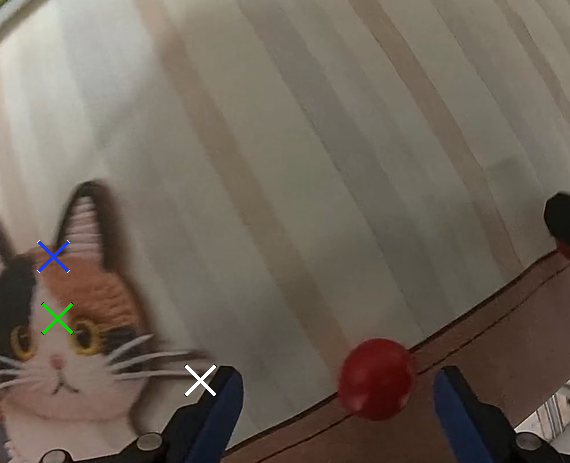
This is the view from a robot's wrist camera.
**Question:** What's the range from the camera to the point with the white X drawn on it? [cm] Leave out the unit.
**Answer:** 13.1

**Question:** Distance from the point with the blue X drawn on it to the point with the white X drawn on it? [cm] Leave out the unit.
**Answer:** 8.5

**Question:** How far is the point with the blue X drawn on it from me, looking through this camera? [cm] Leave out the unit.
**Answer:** 13.2

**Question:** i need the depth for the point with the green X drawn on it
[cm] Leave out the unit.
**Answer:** 13.1

